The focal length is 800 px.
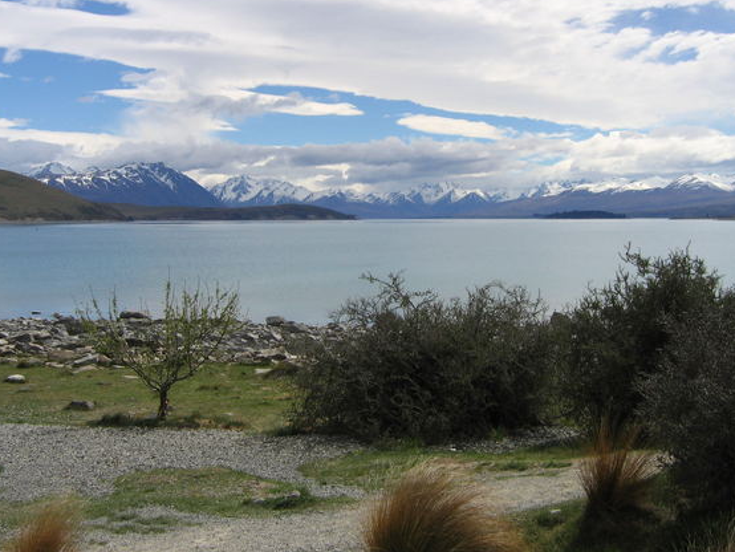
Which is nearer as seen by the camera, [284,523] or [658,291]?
[284,523]

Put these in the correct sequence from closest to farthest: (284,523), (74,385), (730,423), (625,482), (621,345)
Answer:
(730,423), (625,482), (284,523), (621,345), (74,385)

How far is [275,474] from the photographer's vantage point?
14.5 metres

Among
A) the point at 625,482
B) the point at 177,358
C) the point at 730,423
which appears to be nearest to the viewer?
the point at 730,423

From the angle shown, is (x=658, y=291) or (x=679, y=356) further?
(x=658, y=291)

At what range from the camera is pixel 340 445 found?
17.1 meters

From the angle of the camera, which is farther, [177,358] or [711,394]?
[177,358]

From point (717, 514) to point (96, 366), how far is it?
25.3 meters

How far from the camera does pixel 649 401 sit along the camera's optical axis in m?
9.37

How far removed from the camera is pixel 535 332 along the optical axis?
18348 mm

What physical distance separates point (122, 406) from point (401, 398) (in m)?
8.79

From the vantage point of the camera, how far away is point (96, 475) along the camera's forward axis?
14.3m

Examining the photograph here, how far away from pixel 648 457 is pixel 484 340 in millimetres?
8522

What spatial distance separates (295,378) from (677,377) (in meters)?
11.6

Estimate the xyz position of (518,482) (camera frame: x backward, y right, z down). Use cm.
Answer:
(-1238, 231, 315)

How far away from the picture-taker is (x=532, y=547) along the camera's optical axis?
9008mm

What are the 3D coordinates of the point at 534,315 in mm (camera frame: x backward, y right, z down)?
(-19138, 3987, 935)

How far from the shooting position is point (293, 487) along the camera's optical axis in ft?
43.2

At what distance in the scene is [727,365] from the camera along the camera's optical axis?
7866 millimetres

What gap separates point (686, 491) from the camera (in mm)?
8523

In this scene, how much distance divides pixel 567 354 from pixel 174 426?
9191 millimetres

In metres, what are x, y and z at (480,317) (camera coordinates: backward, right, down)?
(-18.75, 2.66, 0.98)

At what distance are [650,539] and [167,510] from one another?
21.8ft
